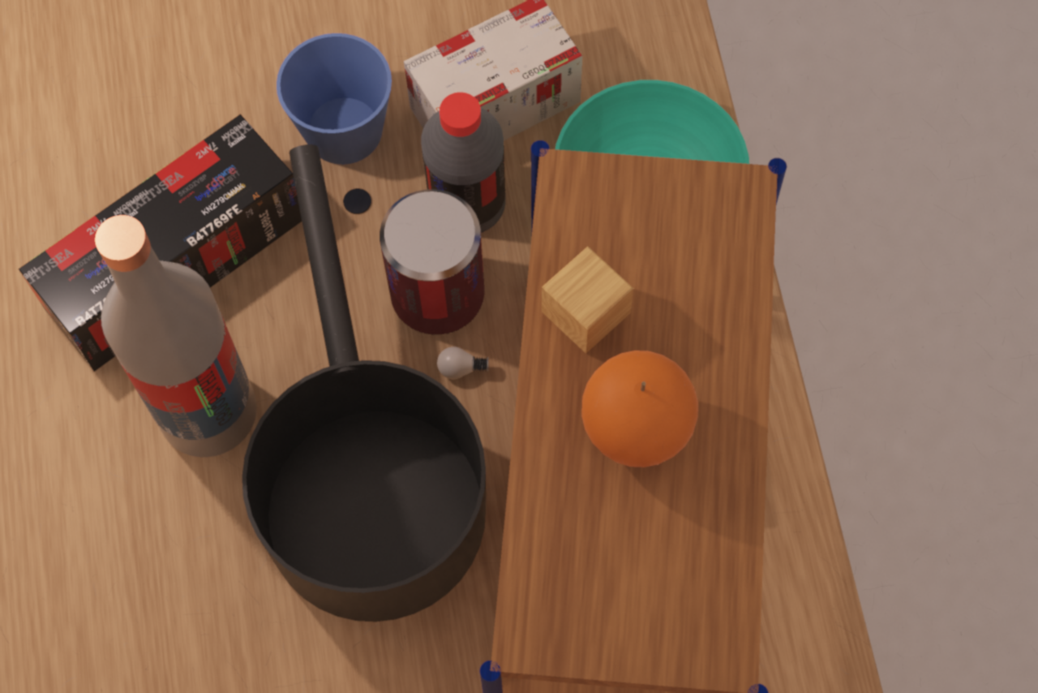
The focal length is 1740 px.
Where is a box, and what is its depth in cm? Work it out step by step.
Position in the image: (182, 225)
Edges: (54, 321), (279, 159)
Size in the image = sqrt((279 - 54)**2 + (321 - 159)**2) = 277 px
Real size ~ 20.7 cm
Distance from the camera = focal length * real size / size in the image = 1740 * 20.7 / 277 = 130.0 cm
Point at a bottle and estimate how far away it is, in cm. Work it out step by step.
Position in the image: (466, 156)
Edges: (424, 164), (504, 160)
Size in the image = sqrt((504 - 424)**2 + (164 - 160)**2) = 80 px
Real size ~ 5.9 cm
Distance from the camera = focal length * real size / size in the image = 1740 * 5.9 / 80 = 128.3 cm
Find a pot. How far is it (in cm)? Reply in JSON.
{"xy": [362, 462], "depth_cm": 131.1}
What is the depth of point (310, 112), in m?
1.421
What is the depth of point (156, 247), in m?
1.299
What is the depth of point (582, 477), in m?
1.081
